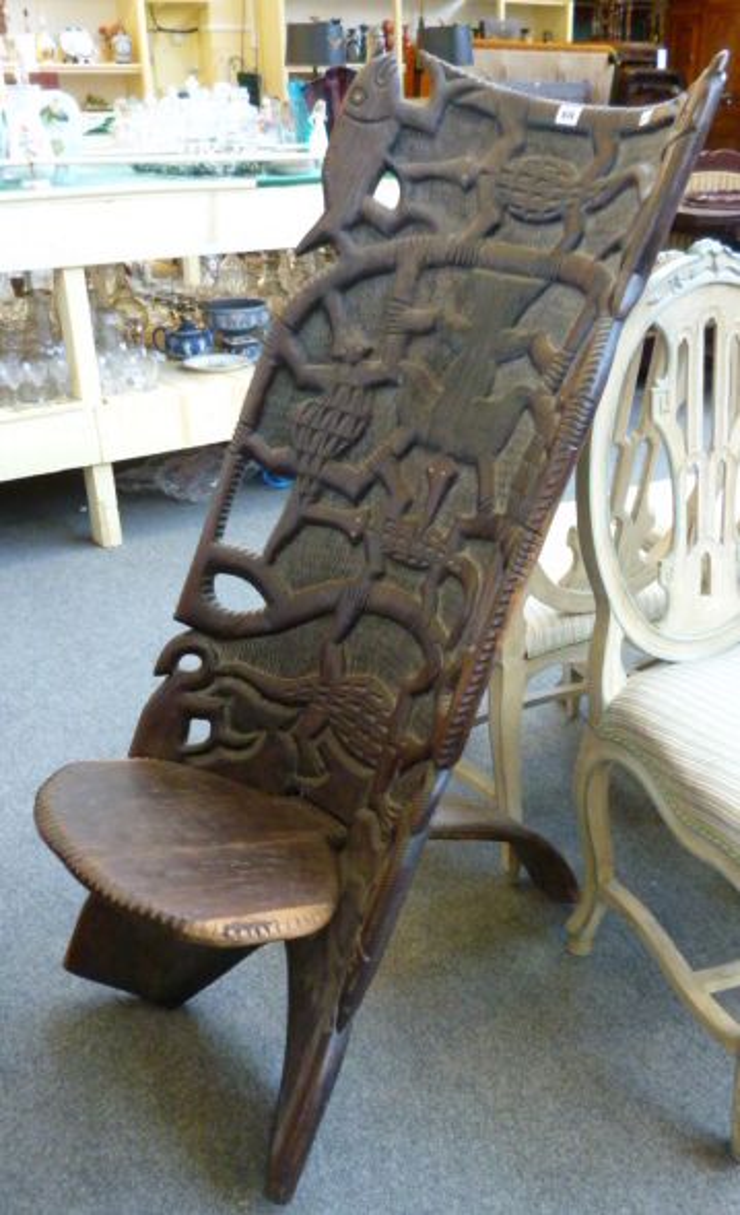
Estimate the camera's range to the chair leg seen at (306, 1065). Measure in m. Looks like 1.58 meters.
